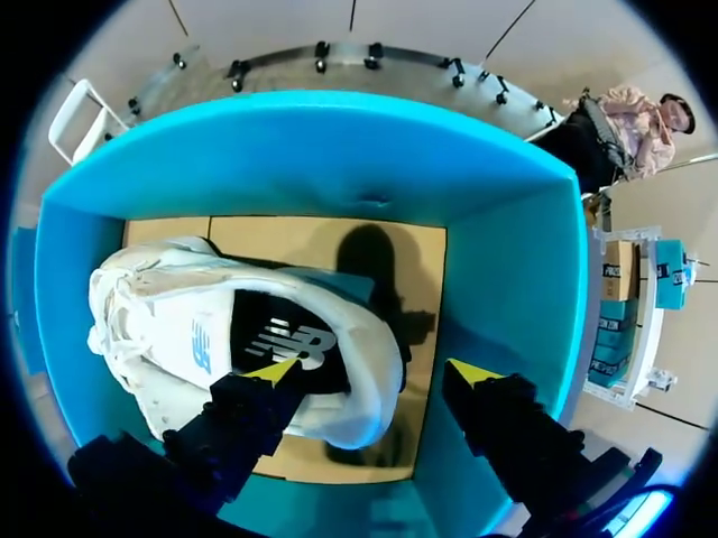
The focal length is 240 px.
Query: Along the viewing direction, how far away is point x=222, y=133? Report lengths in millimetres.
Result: 59 millimetres
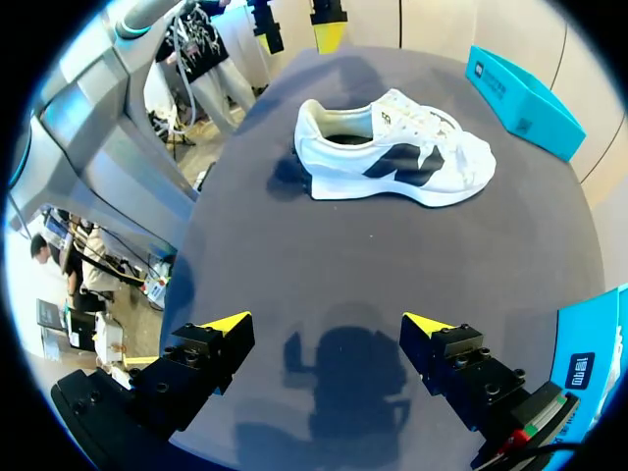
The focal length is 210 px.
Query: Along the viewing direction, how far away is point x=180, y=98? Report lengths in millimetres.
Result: 1750 millimetres
